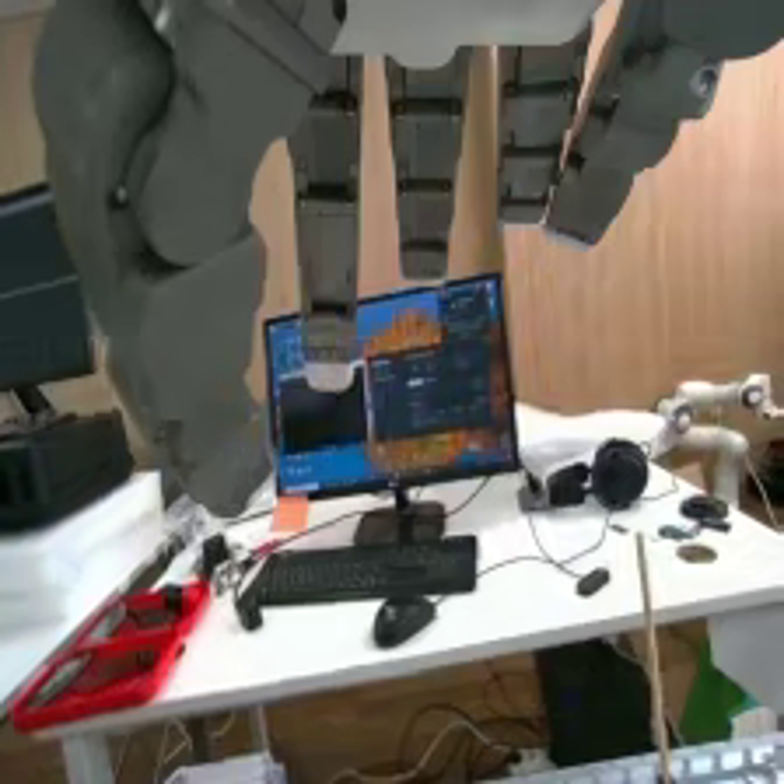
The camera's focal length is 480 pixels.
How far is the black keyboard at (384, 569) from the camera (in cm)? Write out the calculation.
Real size ≈ 43.5 cm
Edges: (252, 580), (475, 563)
Size in the image = √((475 - 252)² + (580 - 563)²) = 224 px
Depth = focal length · real size / size in the image = 480 · 43.5 / 224 = 93.2 cm
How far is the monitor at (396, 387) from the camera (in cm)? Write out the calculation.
Real size ≈ 52.4 cm
Edges: (272, 400), (509, 376)
Size in the image = √((509 - 272)² + (400 - 376)²) = 238 px
Depth = focal length · real size / size in the image = 480 · 52.4 / 238 = 105.7 cm
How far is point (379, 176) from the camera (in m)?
2.592
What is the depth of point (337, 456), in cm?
106.2
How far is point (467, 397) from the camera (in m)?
1.023
